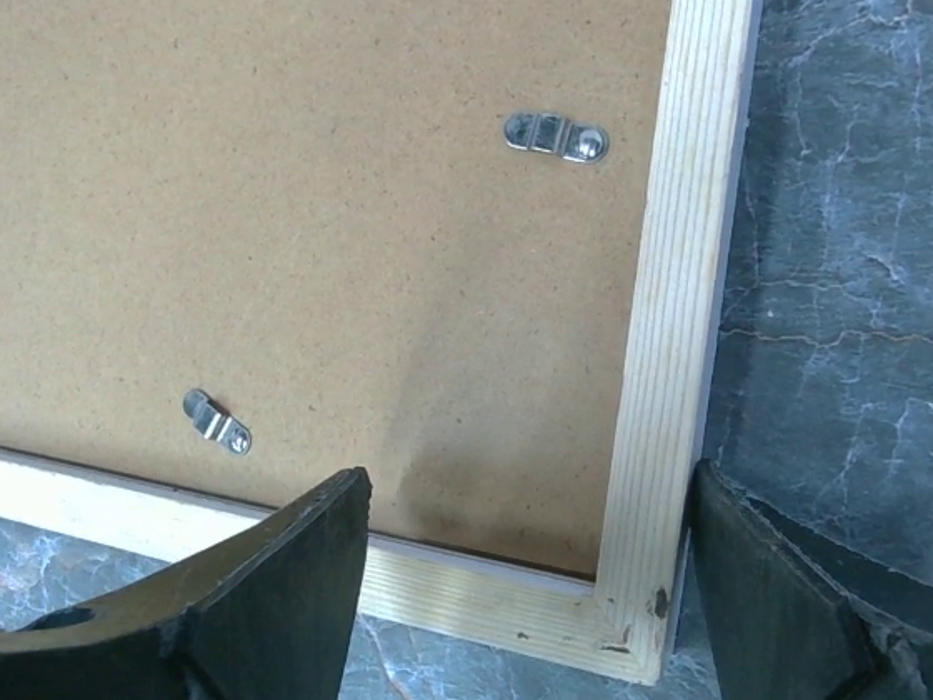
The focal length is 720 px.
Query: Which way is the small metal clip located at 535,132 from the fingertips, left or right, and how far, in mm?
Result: 2 right
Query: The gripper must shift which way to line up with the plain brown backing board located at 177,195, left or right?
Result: left
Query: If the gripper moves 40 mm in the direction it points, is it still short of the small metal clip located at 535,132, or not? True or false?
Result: true
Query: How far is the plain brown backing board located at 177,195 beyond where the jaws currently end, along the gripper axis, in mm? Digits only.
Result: 81
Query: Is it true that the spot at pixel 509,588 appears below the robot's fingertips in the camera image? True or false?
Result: true
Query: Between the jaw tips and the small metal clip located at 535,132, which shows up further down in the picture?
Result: the jaw tips
